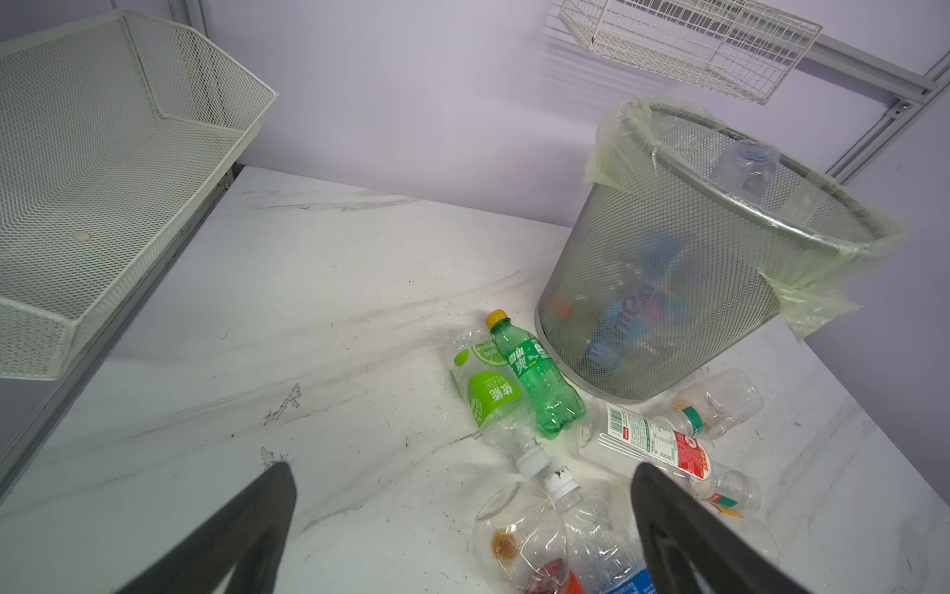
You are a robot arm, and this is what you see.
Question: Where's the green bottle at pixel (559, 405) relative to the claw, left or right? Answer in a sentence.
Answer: In the photo, the green bottle at pixel (559, 405) is found to the right of the gripper.

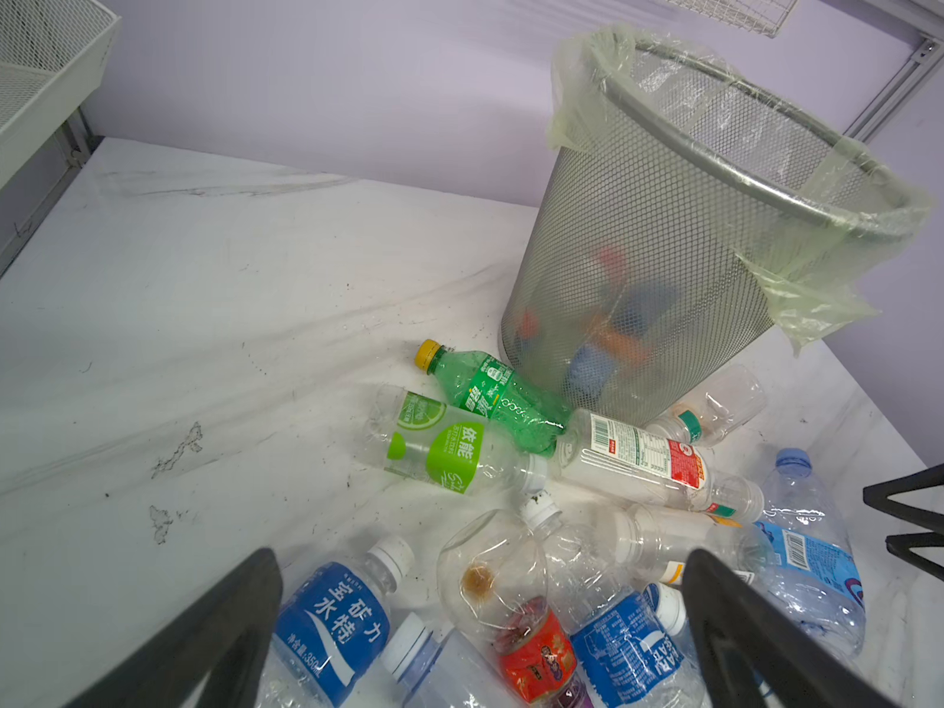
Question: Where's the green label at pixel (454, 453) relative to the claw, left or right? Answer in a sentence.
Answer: In the photo, the green label at pixel (454, 453) is found to the left of the gripper.

